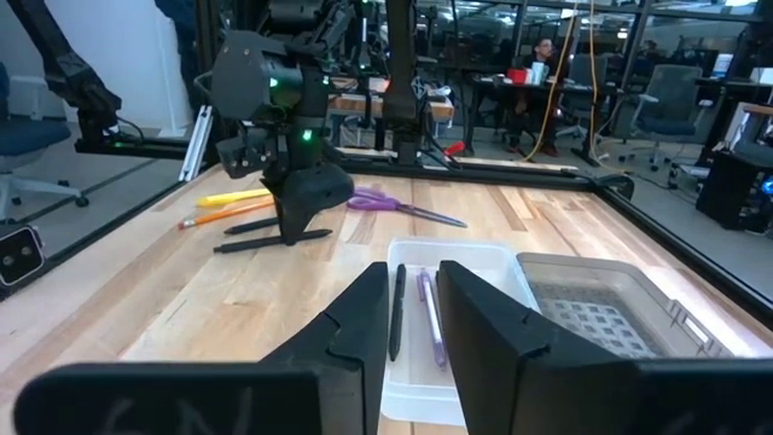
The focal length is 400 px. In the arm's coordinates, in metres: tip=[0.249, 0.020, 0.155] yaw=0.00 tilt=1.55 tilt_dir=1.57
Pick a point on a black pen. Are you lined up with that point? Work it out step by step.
Black pen: pixel (399, 283)
Going straight down, the gripper lands: below the image
Error right in the image ≈ 0.009 m
Error up in the image ≈ 0.254 m
Image right, in the arm's axes = (cos(yaw), sin(yaw)) = (cos(0.00), sin(0.00)) = (1.000, 0.000)
Image up, in the arm's axes = (-sin(yaw), cos(yaw)) = (0.000, 1.000)
Move = error right · image right + error up · image up = 0.009 · (1.000, 0.000) + 0.254 · (0.000, 1.000) = (0.009, 0.254) m
New position = tip + move = (0.249, 0.020) + (0.009, 0.254) = (0.258, 0.274) m
Distance to move = √(0.009² + 0.254²) = 0.254 m
Lined up (within 0.02 m)? 0.254 ≥ 0.02, so no
